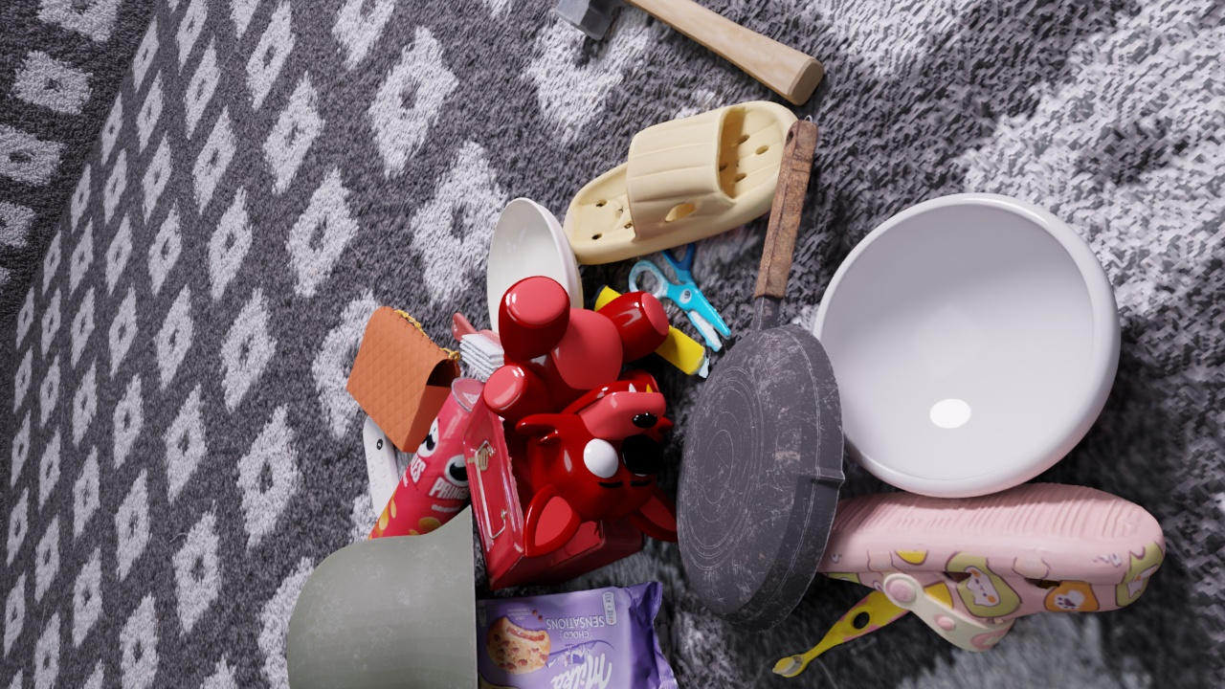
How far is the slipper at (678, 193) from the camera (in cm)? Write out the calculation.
Opposite edges: (566, 212), (782, 154)
Physical size across the line of sight ≈ 18.5 cm
Size in the image = √((782 - 566)² + (212 - 154)²) = 224 px
Focal length ≈ 880 px
Depth = focal length × physical size / size in the image = 880 × 18.5 / 224 = 72.7 cm
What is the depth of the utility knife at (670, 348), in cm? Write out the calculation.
Opposite edges: (596, 294), (708, 369)
Physical size across the line of sight ≈ 11.5 cm
Size in the image = √((708 - 596)² + (369 - 294)²) = 135 px
Depth = focal length × physical size / size in the image = 880 × 11.5 / 135 = 75.0 cm
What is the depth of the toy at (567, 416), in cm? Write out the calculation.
Opposite edges: (544, 276), (544, 555)
Physical size across the line of sight ≈ 21.2 cm
Size in the image = 555 - 276 = 279 px
Depth = focal length × physical size / size in the image = 880 × 21.2 / 279 = 66.9 cm
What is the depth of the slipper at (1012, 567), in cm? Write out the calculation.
Opposite edges: (820, 572), (1164, 550)
Physical size across the line of sight ≈ 19.4 cm
Size in the image = √((1164 - 820)² + (572 - 550)²) = 345 px
Depth = focal length × physical size / size in the image = 880 × 19.4 / 345 = 49.5 cm
